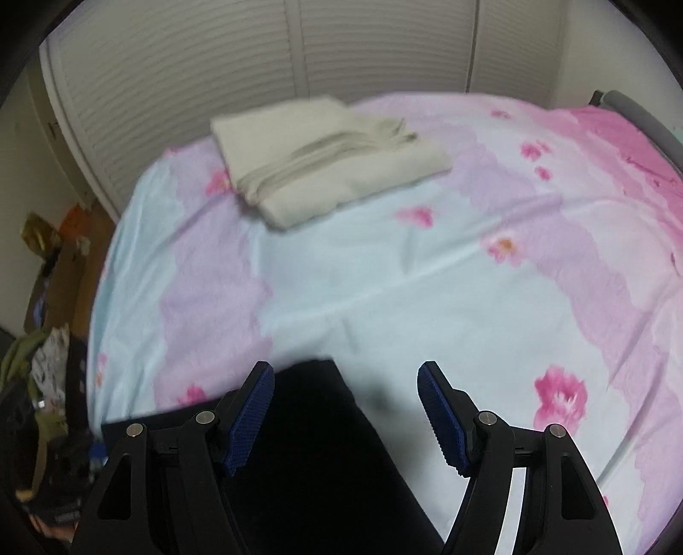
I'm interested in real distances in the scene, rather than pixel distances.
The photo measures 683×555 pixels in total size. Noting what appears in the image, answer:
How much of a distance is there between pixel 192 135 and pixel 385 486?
3.627ft

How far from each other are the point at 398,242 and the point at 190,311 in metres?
0.223

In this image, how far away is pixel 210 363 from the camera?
20.6cm

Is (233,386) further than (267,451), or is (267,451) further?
(233,386)

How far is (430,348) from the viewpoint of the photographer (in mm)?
200

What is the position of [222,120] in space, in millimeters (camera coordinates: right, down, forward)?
(-209, -302, 349)

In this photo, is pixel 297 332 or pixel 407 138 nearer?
pixel 297 332

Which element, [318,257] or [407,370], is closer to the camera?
[407,370]

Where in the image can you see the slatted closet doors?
[256,56]

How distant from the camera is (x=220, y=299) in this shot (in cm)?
24.5

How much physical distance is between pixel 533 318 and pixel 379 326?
14.6 centimetres

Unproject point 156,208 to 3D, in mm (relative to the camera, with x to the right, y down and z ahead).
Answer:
(-296, -135, 325)

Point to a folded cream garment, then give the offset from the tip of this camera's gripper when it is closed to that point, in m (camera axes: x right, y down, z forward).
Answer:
(325, 158), offset (-0.021, -0.188, 0.138)

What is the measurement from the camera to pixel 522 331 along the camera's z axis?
0.627 feet

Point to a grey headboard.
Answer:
[640,115]

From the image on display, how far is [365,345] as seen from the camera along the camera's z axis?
0.682 ft

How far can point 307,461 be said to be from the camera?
0.147 m

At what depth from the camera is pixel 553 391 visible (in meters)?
0.155

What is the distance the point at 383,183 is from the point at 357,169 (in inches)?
1.36

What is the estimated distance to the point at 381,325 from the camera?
215 millimetres

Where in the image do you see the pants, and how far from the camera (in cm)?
(316, 448), 15.1 cm
